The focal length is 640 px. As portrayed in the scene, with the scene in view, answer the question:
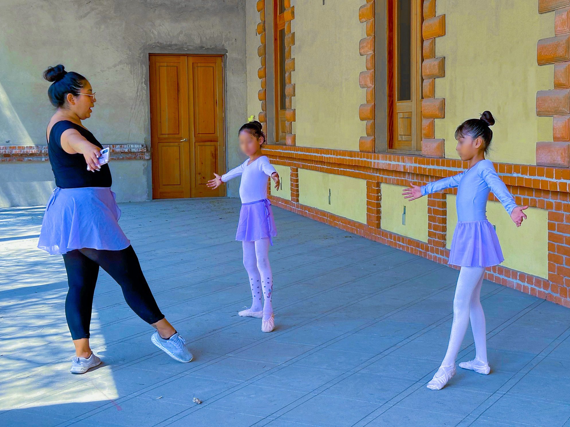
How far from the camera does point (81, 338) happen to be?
4026 millimetres

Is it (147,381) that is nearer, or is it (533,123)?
(147,381)

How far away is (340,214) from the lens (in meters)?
9.81

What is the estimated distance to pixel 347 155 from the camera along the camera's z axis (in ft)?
30.1

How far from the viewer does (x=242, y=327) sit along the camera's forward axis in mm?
4886

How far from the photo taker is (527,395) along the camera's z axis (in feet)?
11.6

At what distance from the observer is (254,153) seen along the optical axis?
4.94 meters

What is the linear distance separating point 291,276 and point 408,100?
3072mm

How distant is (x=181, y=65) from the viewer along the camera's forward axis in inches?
534

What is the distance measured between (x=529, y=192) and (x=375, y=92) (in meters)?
3.33

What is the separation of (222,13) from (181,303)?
963cm

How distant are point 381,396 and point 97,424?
4.96ft

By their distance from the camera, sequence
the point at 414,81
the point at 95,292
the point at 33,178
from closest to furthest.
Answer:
the point at 95,292 → the point at 414,81 → the point at 33,178

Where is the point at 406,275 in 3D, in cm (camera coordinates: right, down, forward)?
(124, 63, 655)

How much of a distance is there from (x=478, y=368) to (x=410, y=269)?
2.93 meters

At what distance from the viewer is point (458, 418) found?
3.27 m

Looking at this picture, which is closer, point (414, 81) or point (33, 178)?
point (414, 81)

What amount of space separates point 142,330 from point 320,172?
6.07 metres

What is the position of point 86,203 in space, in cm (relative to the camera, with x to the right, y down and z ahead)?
(-119, -6, 386)

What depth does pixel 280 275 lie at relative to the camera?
6621 millimetres

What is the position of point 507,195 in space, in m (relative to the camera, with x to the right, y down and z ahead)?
(1.22, -0.10, 3.52)

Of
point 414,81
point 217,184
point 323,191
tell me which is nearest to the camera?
point 217,184

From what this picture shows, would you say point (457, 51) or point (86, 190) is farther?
point (457, 51)
